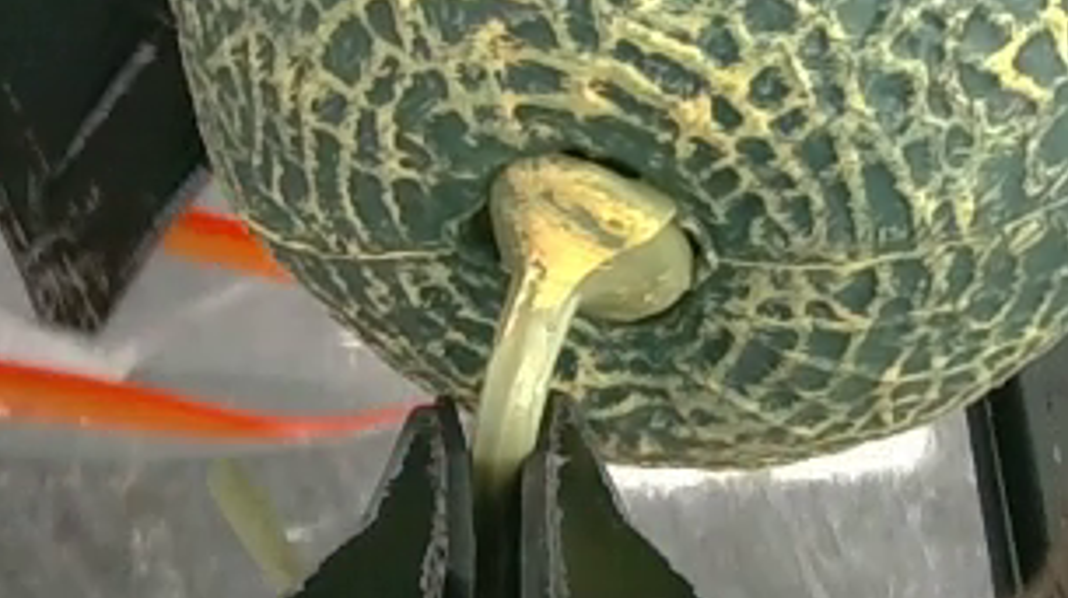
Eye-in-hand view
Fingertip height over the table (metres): 0.238
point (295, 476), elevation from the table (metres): 0.000
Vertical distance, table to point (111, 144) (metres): 0.140
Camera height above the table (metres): 0.382
